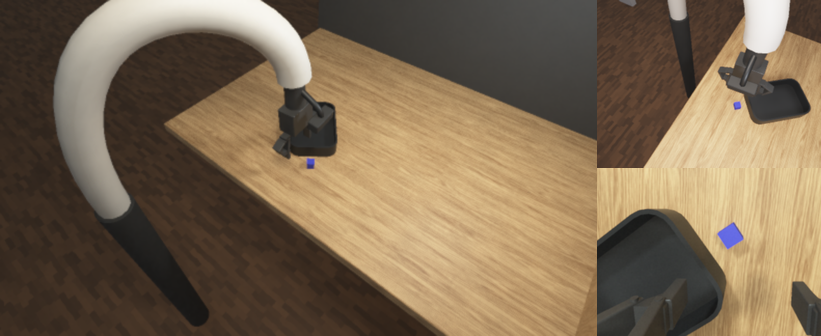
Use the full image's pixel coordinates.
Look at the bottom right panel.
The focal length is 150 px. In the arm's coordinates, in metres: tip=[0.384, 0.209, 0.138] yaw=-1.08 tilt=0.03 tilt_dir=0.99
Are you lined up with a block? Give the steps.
Block: at (730, 235)
Where the gripper would land: (739, 263)
Gap right in the image ≈ -0.009 m
Gap up in the image ≈ 0.036 m
Image right, in the arm's axes = (cos(yaw), sin(yaw)) = (cos(-1.08), sin(-1.08)) = (0.471, -0.882)
Image up, in the arm's axes = (-sin(yaw), cos(yaw)) = (0.882, 0.471)
Move = gap right × image right + gap up × image up = -0.009 × (0.471, -0.882) + 0.036 × (0.882, 0.471) = (0.028, 0.025) m
Target = tip + move = (0.384, 0.209) + (0.028, 0.025) = (0.412, 0.234) m
Length of the move = √(0.028² + 0.025²) = 0.038 m
Lined up (within 0.02 m)? 0.038 ≥ 0.02, so no
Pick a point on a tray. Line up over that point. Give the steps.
Tray: at (652, 268)
Where the gripper would land: (739, 263)
Gap right in the image ≈ -0.107 m
Gap up in the image ≈ -0.009 m
Image right, in the arm's axes = (cos(yaw), sin(yaw)) = (cos(-1.08), sin(-1.08)) = (0.471, -0.882)
Image up, in the arm's axes = (-sin(yaw), cos(yaw)) = (0.882, 0.471)
Move = gap right × image right + gap up × image up = -0.107 × (0.471, -0.882) + (-0.009) × (0.882, 0.471) = (-0.058, 0.090) m
Target = tip + move = (0.384, 0.209) + (-0.058, 0.090) = (0.326, 0.299) m
Length of the move = √((-0.058)² + 0.090²) = 0.107 m
Lined up to begin with (within 0.02 m)? 0.107 ≥ 0.02, so no
